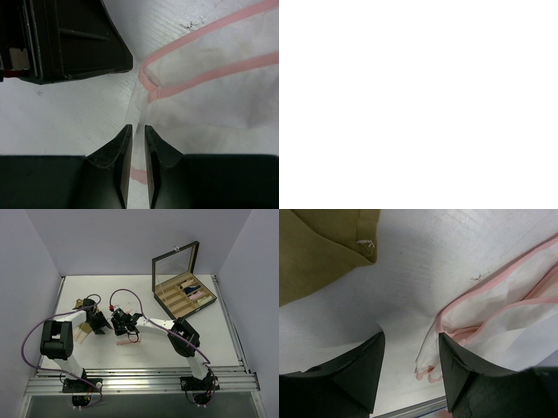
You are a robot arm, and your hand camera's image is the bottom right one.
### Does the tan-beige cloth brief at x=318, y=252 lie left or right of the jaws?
I'm going with left.

